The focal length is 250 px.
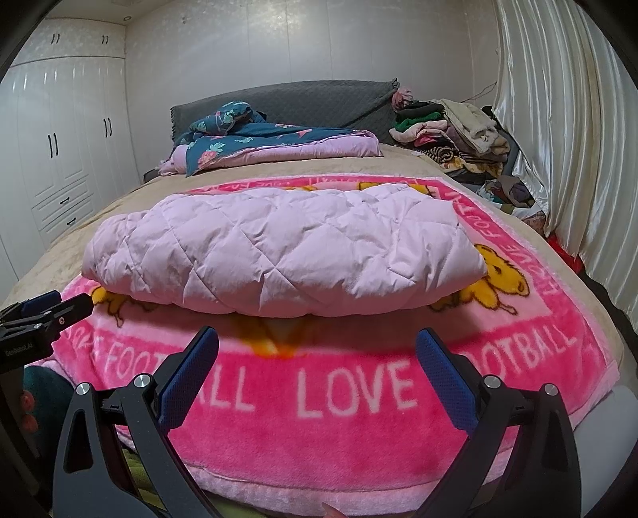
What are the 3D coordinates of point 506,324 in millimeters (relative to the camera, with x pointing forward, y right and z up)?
(236, 241, -81)

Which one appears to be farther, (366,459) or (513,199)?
(513,199)

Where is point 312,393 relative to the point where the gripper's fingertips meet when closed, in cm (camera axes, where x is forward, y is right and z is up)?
(7.9, -0.6, -8.9)

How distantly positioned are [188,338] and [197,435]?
126mm

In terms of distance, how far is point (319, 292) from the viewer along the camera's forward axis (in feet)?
0.73

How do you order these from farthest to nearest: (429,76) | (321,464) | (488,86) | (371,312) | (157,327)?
(429,76)
(488,86)
(157,327)
(371,312)
(321,464)

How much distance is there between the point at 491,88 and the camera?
4.379 feet

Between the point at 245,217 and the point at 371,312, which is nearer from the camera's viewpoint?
the point at 371,312

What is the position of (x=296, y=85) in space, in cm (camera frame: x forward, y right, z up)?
(180.5, -19.5, 159.6)

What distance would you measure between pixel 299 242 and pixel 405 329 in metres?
0.16

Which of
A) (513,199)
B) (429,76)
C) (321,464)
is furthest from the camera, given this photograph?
(429,76)

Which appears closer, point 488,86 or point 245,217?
point 245,217

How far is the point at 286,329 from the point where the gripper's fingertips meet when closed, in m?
0.15

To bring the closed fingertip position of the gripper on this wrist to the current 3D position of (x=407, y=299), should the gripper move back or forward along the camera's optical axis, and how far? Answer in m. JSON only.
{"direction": "forward", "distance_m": 0.086}

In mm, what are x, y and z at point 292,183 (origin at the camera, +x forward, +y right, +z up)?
(790, -84, 262)

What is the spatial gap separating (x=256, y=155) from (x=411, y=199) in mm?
1220

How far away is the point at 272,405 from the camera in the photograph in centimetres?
19.9

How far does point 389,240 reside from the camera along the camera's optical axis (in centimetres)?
24.9

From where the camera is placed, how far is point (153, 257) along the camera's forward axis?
24.9cm

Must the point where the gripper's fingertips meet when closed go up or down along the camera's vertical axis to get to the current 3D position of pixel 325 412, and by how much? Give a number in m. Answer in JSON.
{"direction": "down", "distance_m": 0.100}

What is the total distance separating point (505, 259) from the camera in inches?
13.62

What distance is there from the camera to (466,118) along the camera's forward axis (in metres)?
1.34

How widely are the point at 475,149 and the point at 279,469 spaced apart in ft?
6.32

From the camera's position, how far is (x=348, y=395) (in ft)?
0.67

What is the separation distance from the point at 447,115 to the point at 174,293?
6.576 feet

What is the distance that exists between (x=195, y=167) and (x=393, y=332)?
5.057ft

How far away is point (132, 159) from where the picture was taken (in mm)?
2140
